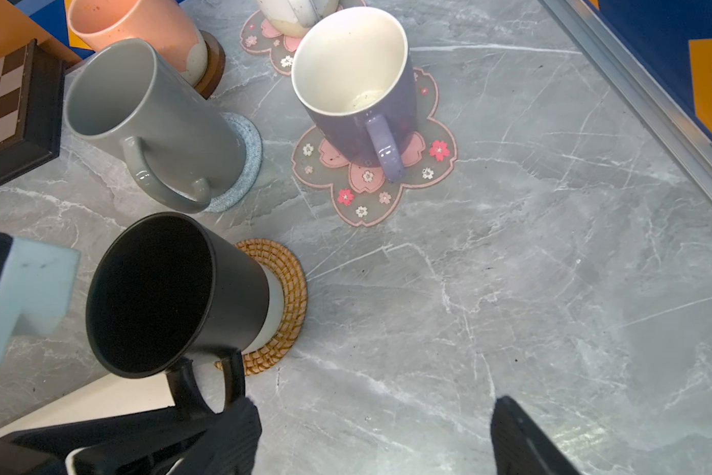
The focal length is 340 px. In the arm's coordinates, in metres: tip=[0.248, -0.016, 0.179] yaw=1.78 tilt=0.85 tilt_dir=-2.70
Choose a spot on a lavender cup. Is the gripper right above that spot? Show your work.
Lavender cup: at (352, 65)
Going straight down, the gripper lands at: (429, 376)
Offset right in the picture ≈ -0.046 m
Offset up in the picture ≈ 0.231 m
Picture right, in the arm's axes = (cos(yaw), sin(yaw)) = (cos(1.78), sin(1.78)) = (-0.208, 0.978)
Picture up, in the arm's axes = (-sin(yaw), cos(yaw)) = (-0.978, -0.208)
Move = offset right × picture right + offset up × picture up = -0.046 × (-0.208, 0.978) + 0.231 × (-0.978, -0.208) = (-0.216, -0.093) m
Target = tip + move = (0.248, -0.016) + (-0.216, -0.093) = (0.032, -0.109) m
Length of the move = √((-0.216)² + (-0.093)²) = 0.235 m
Lined up (within 0.02 m)? 0.235 ≥ 0.02, so no
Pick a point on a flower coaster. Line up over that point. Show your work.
Flower coaster: at (365, 197)
Going straight down, the gripper lands at: (429, 376)
Offset right in the picture ≈ -0.048 m
Offset up in the picture ≈ 0.136 m
Picture right, in the arm's axes = (cos(yaw), sin(yaw)) = (cos(1.78), sin(1.78)) = (-0.208, 0.978)
Picture up, in the arm's axes = (-sin(yaw), cos(yaw)) = (-0.978, -0.208)
Move = offset right × picture right + offset up × picture up = -0.048 × (-0.208, 0.978) + 0.136 × (-0.978, -0.208) = (-0.123, -0.075) m
Target = tip + move = (0.248, -0.016) + (-0.123, -0.075) = (0.125, -0.091) m
Length of the move = √((-0.123)² + (-0.075)²) = 0.144 m
Lined up already (within 0.02 m)? 0.144 ≥ 0.02, so no
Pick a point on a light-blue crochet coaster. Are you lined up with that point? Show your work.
Light-blue crochet coaster: at (223, 201)
Going straight down, the gripper lands at: (429, 376)
Offset right in the picture ≈ -0.191 m
Offset up in the picture ≈ 0.146 m
Picture right, in the arm's axes = (cos(yaw), sin(yaw)) = (cos(1.78), sin(1.78)) = (-0.208, 0.978)
Picture up, in the arm's axes = (-sin(yaw), cos(yaw)) = (-0.978, -0.208)
Move = offset right × picture right + offset up × picture up = -0.191 × (-0.208, 0.978) + 0.146 × (-0.978, -0.208) = (-0.103, -0.217) m
Target = tip + move = (0.248, -0.016) + (-0.103, -0.217) = (0.145, -0.233) m
Length of the move = √((-0.103)² + (-0.217)²) = 0.240 m
Lined up (within 0.02 m)? 0.240 ≥ 0.02, so no
